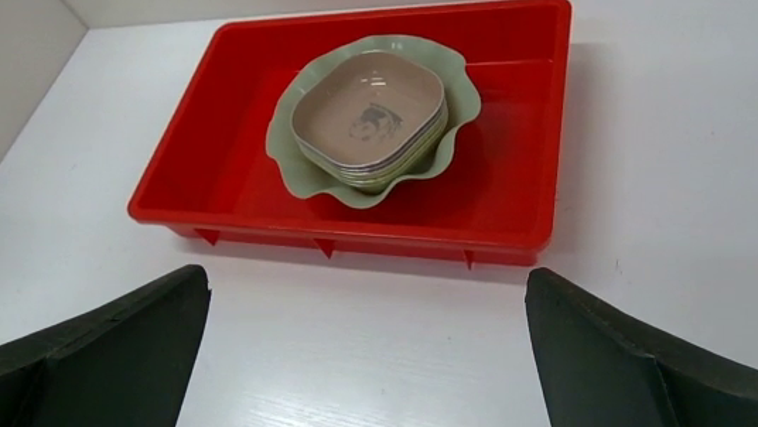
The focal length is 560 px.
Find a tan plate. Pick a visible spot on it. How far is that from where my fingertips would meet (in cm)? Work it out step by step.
Where the fingertips would meet: pixel (363, 279), depth ≈ 14.9 cm
Tan plate: pixel (378, 99), depth ≈ 61.7 cm
Forward = object depth − fingertip depth = 61.7 − 14.9 = 46.8 cm
Right of the fingertips ≈ -0.3 cm
Down from the fingertips ≈ -14.0 cm
Total distance = √(forward² + right² + down²) = √(46.8² + (-0.3)² + (-14.0)²) = 48.9 cm
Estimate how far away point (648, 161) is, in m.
0.53
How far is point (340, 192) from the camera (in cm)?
53.6
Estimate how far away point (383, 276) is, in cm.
54.6
